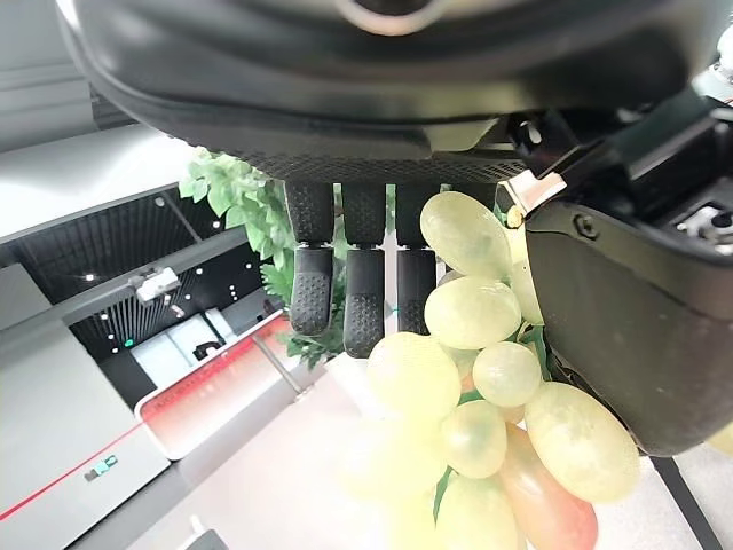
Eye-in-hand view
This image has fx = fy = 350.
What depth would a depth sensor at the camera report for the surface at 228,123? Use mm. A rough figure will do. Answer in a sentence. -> The camera is 56 millimeters from the surface at 228,123.
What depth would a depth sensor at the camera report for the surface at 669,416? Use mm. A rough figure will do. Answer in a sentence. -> The camera is 68 millimeters from the surface at 669,416.
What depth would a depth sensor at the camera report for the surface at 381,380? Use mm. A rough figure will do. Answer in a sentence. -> The camera is 92 millimeters from the surface at 381,380.
